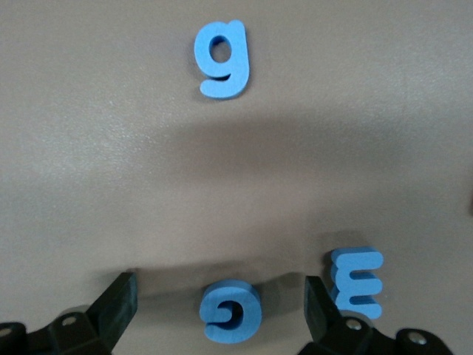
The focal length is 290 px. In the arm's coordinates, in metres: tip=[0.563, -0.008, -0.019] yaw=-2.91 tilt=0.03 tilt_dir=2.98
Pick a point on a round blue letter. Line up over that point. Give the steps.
Round blue letter: at (231, 312)
Where the gripper would land: (220, 289)
Gap right in the image ≈ 0.005 m
Gap up in the image ≈ -0.003 m
Image right, in the arm's axes = (cos(yaw), sin(yaw)) = (cos(-2.91), sin(-2.91)) = (-0.973, -0.230)
Image up, in the arm's axes = (-sin(yaw), cos(yaw)) = (0.230, -0.973)
Move = gap right × image right + gap up × image up = 0.005 × (-0.973, -0.230) + (-0.003) × (0.230, -0.973) = (-0.006, 0.002) m
Goal = tip + move = (0.563, -0.008) + (-0.006, 0.002) = (0.557, -0.006) m
Distance to move = √((-0.006)² + 0.002²) = 0.006 m
Lined up before moving (within 0.02 m)? 0.006 < 0.02, so yes
